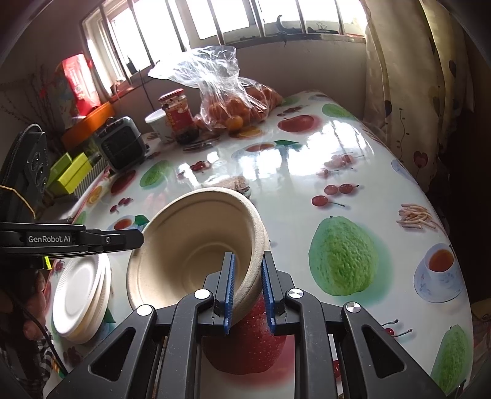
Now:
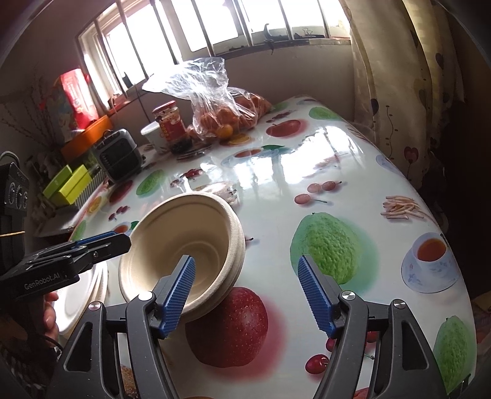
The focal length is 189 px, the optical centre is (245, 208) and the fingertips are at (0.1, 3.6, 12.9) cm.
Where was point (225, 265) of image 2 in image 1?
[252, 267]
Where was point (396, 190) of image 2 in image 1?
[410, 198]
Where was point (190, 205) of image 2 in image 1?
[209, 202]
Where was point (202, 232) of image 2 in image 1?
[220, 232]
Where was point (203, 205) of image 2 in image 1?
[224, 203]
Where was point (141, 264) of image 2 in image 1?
[151, 265]
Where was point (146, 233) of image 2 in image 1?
[161, 230]
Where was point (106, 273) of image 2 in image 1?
[109, 270]
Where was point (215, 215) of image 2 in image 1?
[236, 215]
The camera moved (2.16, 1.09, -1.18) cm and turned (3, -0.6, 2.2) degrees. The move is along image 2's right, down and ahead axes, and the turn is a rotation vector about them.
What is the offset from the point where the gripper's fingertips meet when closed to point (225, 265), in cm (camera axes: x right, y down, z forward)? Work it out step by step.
In image 1: (252, 267)
Lens distortion: small
Without the rotation = (252, 267) rotated by (-3, 0.6, -2.2) degrees = (257, 278)
Disparity in x = 257 − 225 = 32 px
Pixels from centre = 257 − 245 = 12 px
Depth = (focal length × move right − pixels from centre × move ahead) ÷ disparity = (189 × 2.16 − 12 × (-1.18)) ÷ 32 = (408.24 − (-14.16)) ÷ 32 = 422.4 ÷ 32 = 13.2 cm
Right of the camera = (x − centre x) × depth ÷ focal length = (225 − 245) × 13.2 ÷ 189 = -1.4 cm
Down from the camera = (y − centre y) × depth ÷ focal length = (265 − 208) × 13.2 ÷ 189 = 4.0 cm
From the fingertips = (right, down, depth) − fingertips = (-1.4, 4.0, 13.2) − (0.1, 3.6, 12.9) = (-1.5, 0.4, 0.3) cm
Between the fingers? yes
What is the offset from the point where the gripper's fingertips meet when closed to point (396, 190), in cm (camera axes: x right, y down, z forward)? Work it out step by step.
In image 1: (410, 198)
Lens distortion: too large to triangulate
Depth ≈ 18.4 cm
Right of the camera ≈ 19.2 cm
Down from the camera ≈ -2.3 cm
From the fingertips = (right, down, depth) − fingertips = (19.2, -2.3, 18.4) − (0.1, 3.6, 12.9) = (19.1, -5.9, 5.5) cm
Between the fingers? no
